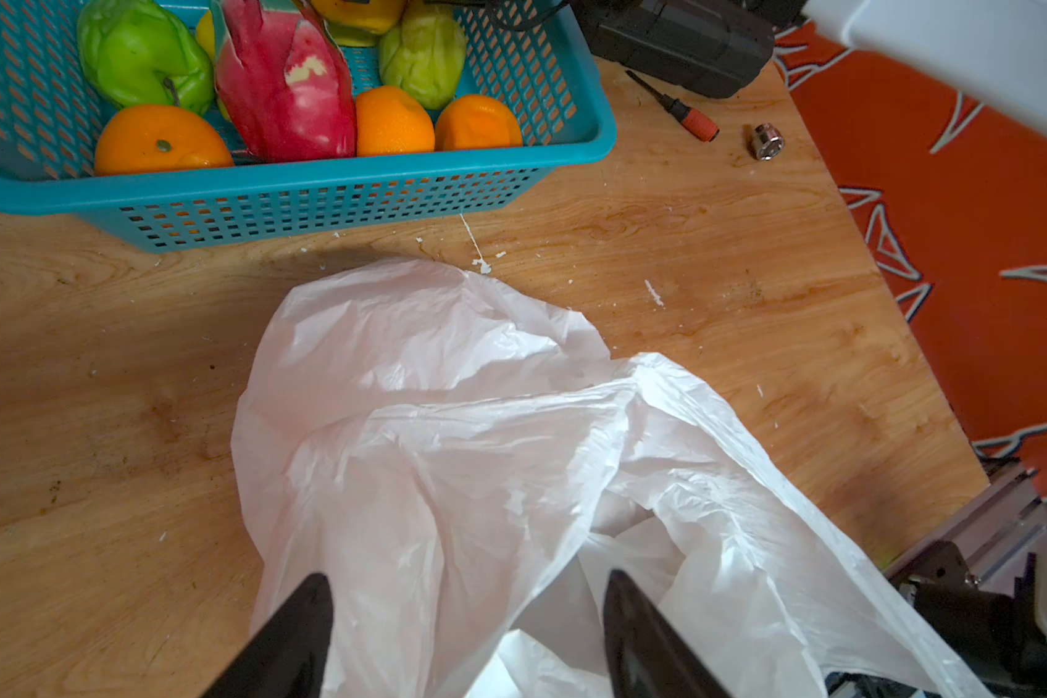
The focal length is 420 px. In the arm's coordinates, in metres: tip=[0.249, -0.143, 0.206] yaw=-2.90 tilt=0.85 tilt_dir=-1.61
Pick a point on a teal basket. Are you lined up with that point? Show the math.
Teal basket: pixel (13, 116)
Spot straight below the gripper: (370, 543)
Error right in the picture ≈ -0.189 m
Error up in the picture ≈ 0.186 m
Picture right, in the arm's axes = (cos(yaw), sin(yaw)) = (cos(-2.90), sin(-2.90)) = (-0.971, -0.239)
Picture up, in the arm's axes = (-sin(yaw), cos(yaw)) = (0.239, -0.971)
Move = error right × picture right + error up × picture up = -0.189 × (-0.971, -0.239) + 0.186 × (0.239, -0.971) = (0.228, -0.135) m
Target = tip + move = (0.249, -0.143) + (0.228, -0.135) = (0.477, -0.278) m
Distance to move = √(0.228² + (-0.135)²) = 0.265 m
Lined up (within 0.02 m)? 0.265 ≥ 0.02, so no
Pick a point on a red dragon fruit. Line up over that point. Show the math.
Red dragon fruit: pixel (284, 83)
Spot straight below the gripper: (370, 543)
Error right in the picture ≈ -0.075 m
Error up in the picture ≈ 0.240 m
Picture right, in the arm's axes = (cos(yaw), sin(yaw)) = (cos(-2.90), sin(-2.90)) = (-0.971, -0.239)
Picture up, in the arm's axes = (-sin(yaw), cos(yaw)) = (0.239, -0.971)
Move = error right × picture right + error up × picture up = -0.075 × (-0.971, -0.239) + 0.240 × (0.239, -0.971) = (0.130, -0.215) m
Target = tip + move = (0.249, -0.143) + (0.130, -0.215) = (0.379, -0.358) m
Distance to move = √(0.130² + (-0.215)²) = 0.251 m
Lined up before the move (within 0.02 m)? 0.251 ≥ 0.02, so no
